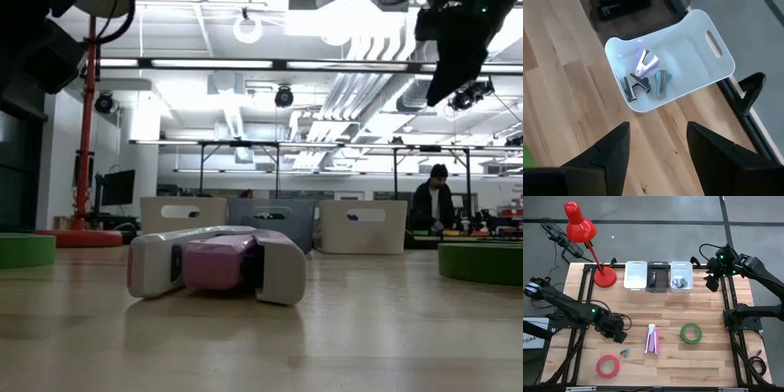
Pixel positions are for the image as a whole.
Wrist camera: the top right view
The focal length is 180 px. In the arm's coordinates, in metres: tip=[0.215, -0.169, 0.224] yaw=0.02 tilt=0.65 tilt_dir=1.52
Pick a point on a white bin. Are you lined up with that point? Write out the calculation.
White bin: at (705, 62)
Going straight down, the gripper lands at: (643, 142)
Gap right in the image: about 0.129 m
Gap up in the image: about 0.162 m
Image right, in the arm's axes = (cos(yaw), sin(yaw)) = (cos(0.02), sin(0.02)) = (1.000, 0.020)
Image up, in the arm's axes = (-sin(yaw), cos(yaw)) = (-0.020, 1.000)
Move = gap right * image right + gap up * image up = 0.129 * (1.000, 0.020) + 0.162 * (-0.020, 1.000) = (0.126, 0.165) m
New position = tip + move = (0.215, -0.169) + (0.126, 0.165) = (0.341, -0.004) m
Distance to move = sqrt(0.126^2 + 0.165^2) = 0.208 m
Lined up (within 0.02 m)? 0.208 >= 0.02, so no
